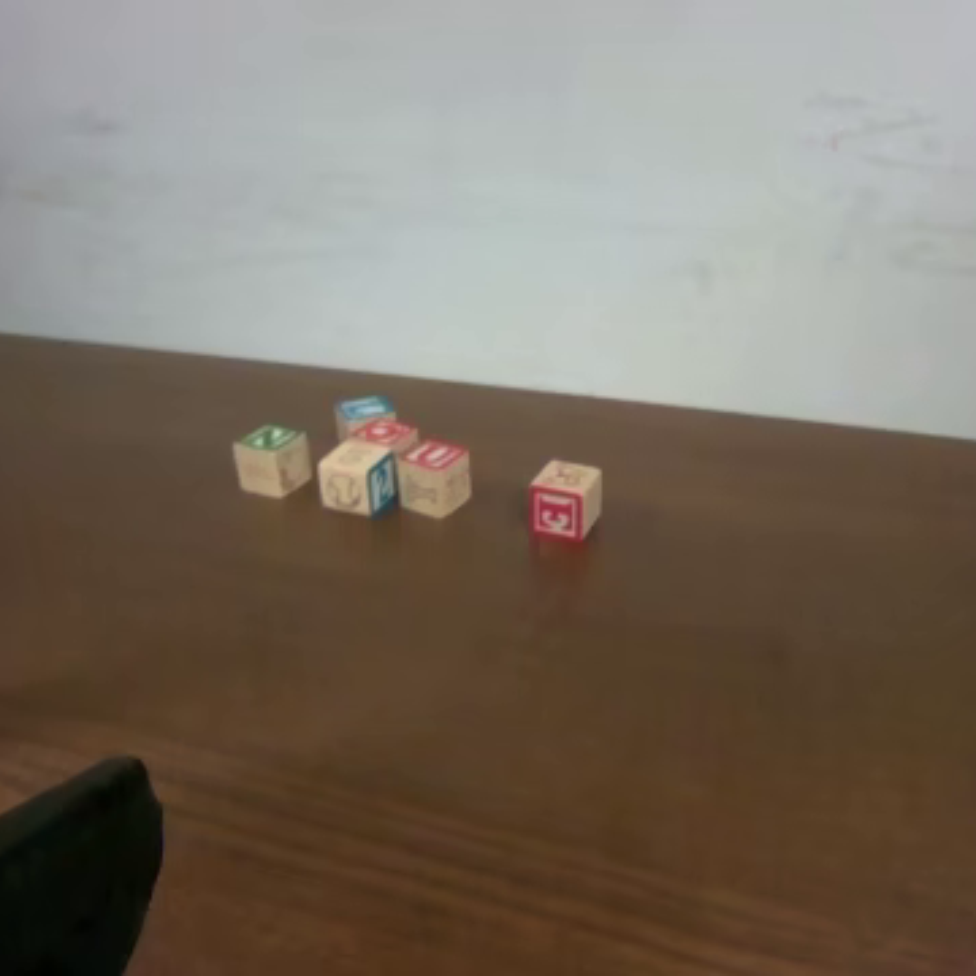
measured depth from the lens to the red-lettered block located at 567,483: 472 millimeters
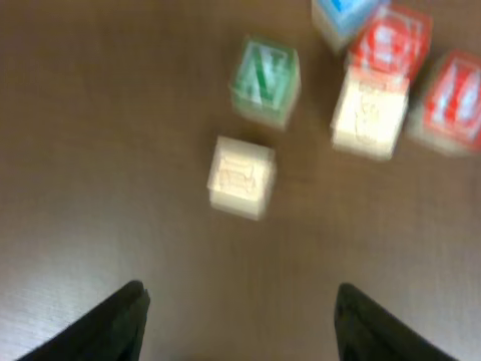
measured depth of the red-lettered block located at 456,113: 163 millimeters
